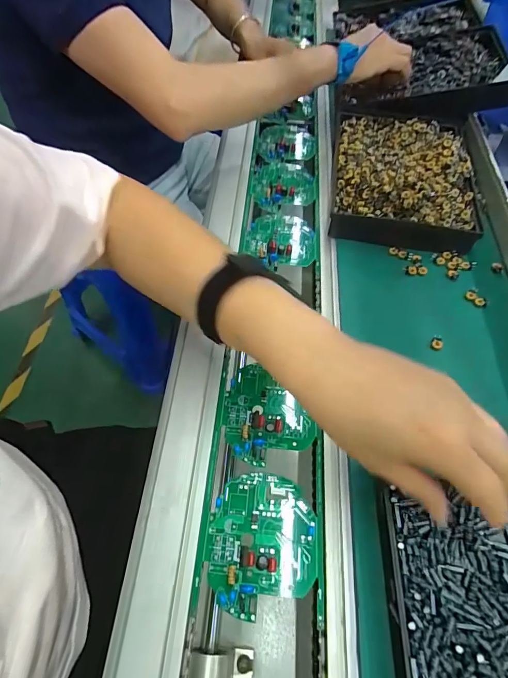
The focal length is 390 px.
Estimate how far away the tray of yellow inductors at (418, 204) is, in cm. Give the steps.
Edge pixels: (334, 185), (473, 185)
Physical size ≈ 17.6 cm
Apparent size = 473 - 334 = 139 px
Depth = focal length · physical size / apparent size = 390 · 17.6 / 139 = 49.4 cm
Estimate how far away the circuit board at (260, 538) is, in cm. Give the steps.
Edge pixels: (252, 472), (252, 622)
Physical size ≈ 11.4 cm
Apparent size = 622 - 472 = 150 px
Depth = focal length · physical size / apparent size = 390 · 11.4 / 150 = 29.6 cm
